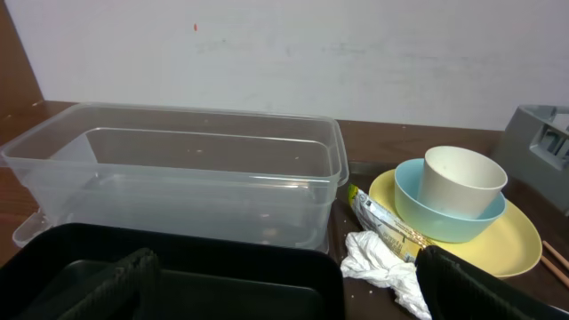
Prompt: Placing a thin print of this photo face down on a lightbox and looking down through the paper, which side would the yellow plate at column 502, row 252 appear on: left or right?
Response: left

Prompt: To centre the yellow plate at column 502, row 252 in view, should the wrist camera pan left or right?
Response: right

